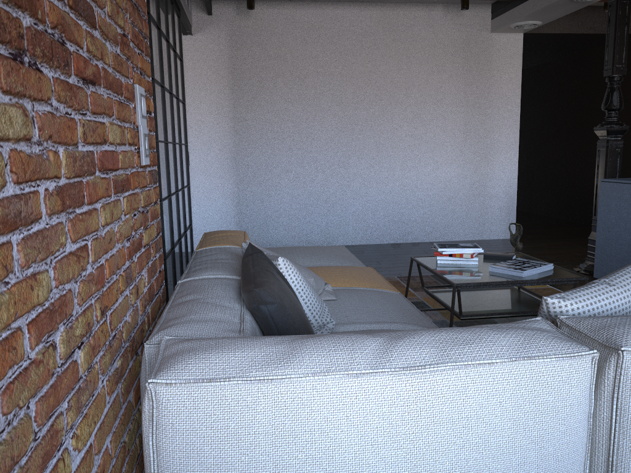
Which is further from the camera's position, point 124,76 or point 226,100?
point 226,100

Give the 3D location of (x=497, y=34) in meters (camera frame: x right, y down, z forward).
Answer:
(2.10, -2.37, 6.31)

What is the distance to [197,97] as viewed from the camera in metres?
6.01

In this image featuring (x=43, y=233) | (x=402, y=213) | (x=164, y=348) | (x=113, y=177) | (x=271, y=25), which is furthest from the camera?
(x=402, y=213)

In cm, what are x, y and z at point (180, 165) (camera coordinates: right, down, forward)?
(-114, -63, 462)

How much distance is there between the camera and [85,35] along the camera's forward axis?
4.01 ft

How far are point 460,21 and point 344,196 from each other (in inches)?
93.7

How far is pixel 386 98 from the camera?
6264 millimetres

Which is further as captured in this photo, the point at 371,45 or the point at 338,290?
the point at 371,45

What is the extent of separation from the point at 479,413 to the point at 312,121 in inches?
209

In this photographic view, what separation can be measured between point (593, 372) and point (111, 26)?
1.49 meters

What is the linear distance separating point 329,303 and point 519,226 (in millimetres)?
1675

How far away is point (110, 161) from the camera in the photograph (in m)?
1.39

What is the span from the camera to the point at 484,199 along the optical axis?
6.61m

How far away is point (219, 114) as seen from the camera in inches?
239

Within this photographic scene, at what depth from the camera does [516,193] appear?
6642mm

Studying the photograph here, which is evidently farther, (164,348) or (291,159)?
(291,159)

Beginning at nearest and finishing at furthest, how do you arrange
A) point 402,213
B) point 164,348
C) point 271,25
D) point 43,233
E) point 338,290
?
point 43,233 → point 164,348 → point 338,290 → point 271,25 → point 402,213

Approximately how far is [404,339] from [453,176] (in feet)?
18.0

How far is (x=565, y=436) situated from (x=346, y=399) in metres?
0.52

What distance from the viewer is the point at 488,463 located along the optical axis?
1.21 metres

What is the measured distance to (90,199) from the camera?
1206 millimetres

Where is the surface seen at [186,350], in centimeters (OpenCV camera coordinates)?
(-29, 25, 124)
